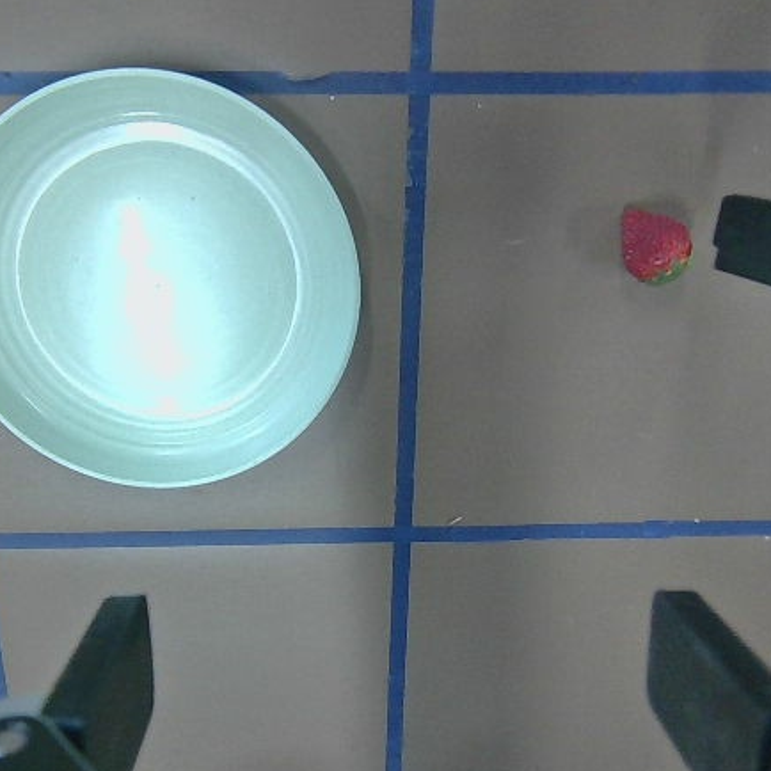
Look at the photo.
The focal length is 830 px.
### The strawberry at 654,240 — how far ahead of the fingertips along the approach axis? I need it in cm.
25.1

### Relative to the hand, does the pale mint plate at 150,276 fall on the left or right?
left

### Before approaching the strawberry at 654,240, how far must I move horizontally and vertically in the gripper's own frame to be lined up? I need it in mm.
right 130, up 67

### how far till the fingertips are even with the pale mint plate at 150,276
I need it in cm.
25.8

